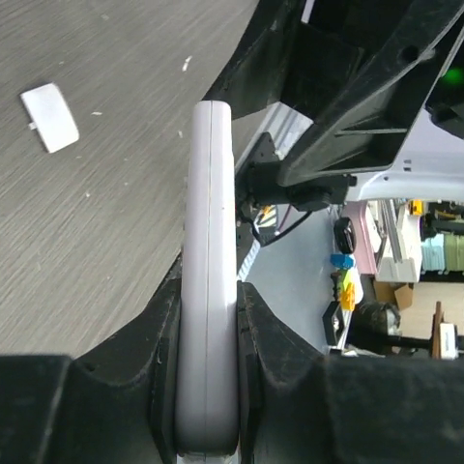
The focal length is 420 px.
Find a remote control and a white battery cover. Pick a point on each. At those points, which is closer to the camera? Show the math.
Remote control: at (210, 194), depth ≈ 13.9 cm
White battery cover: at (49, 116), depth ≈ 33.6 cm
Depths: 13.9 < 33.6
Closer: remote control
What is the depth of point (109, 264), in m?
0.389
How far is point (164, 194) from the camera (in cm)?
45.8
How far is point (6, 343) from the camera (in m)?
0.303
